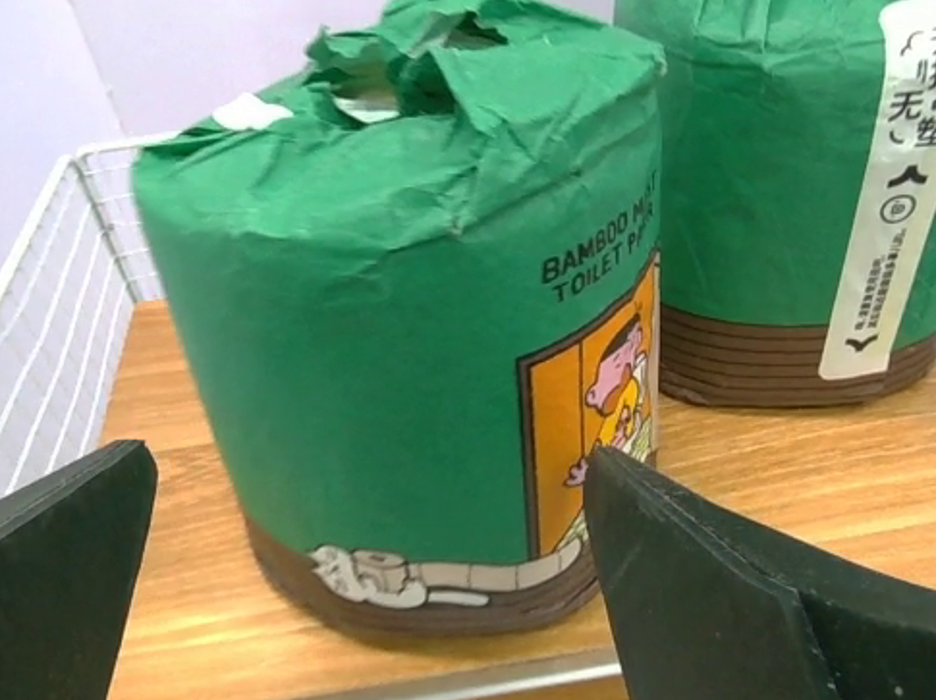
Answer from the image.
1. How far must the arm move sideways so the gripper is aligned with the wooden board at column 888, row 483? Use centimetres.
right by 14.6 centimetres
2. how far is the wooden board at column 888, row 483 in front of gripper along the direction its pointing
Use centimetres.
2.9 centimetres
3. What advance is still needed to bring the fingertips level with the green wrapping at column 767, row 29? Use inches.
3.6 inches
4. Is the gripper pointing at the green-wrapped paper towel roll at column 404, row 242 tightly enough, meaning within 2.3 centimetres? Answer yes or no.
no
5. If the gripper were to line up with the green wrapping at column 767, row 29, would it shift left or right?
right
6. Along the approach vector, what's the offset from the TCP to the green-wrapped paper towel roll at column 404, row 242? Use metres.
0.011 metres
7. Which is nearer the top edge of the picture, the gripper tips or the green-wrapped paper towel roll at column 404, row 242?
the green-wrapped paper towel roll at column 404, row 242
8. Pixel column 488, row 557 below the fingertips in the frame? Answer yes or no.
yes
